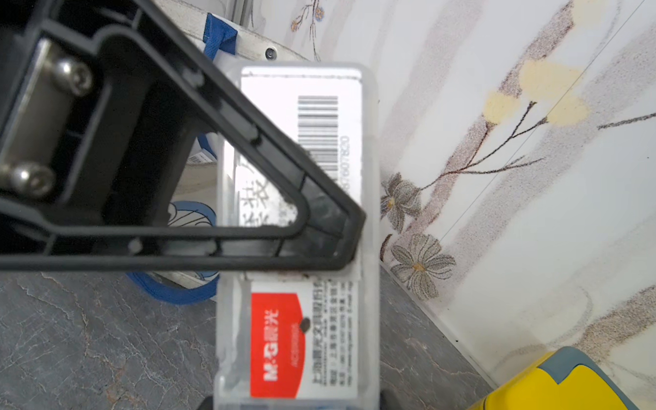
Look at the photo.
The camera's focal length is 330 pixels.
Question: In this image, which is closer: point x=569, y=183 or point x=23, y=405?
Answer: point x=23, y=405

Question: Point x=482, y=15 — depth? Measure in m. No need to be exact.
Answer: 0.46 metres

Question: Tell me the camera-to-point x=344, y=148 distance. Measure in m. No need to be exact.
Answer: 0.08 metres

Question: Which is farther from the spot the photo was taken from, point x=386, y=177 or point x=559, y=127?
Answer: point x=386, y=177

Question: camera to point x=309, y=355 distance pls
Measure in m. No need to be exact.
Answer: 0.08 metres

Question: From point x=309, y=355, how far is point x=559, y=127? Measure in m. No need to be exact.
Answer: 0.45 metres

